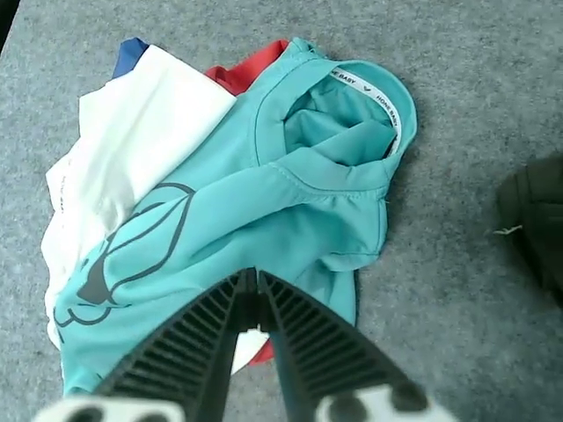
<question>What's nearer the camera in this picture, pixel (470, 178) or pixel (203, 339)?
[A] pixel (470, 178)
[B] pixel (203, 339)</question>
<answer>[B]</answer>
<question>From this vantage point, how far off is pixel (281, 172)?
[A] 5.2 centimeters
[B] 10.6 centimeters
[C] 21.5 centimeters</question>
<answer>[C]</answer>
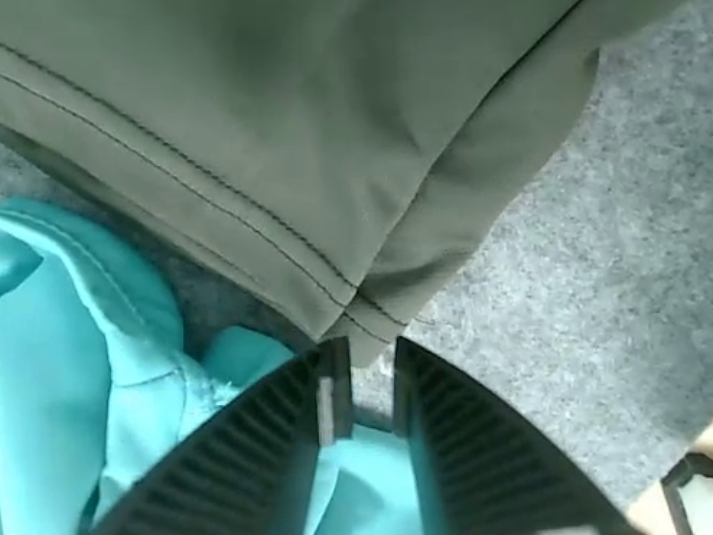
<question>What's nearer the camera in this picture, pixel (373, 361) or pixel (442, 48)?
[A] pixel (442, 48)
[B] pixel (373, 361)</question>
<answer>[A]</answer>
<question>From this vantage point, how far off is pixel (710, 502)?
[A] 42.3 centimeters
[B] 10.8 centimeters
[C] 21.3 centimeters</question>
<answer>[C]</answer>
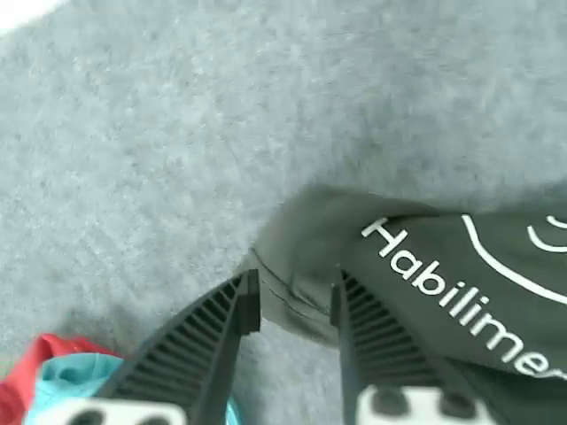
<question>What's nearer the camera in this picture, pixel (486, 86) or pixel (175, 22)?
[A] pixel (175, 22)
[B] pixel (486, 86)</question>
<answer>[B]</answer>
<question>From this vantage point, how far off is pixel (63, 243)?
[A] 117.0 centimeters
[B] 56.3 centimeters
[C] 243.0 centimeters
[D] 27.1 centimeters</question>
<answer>[D]</answer>
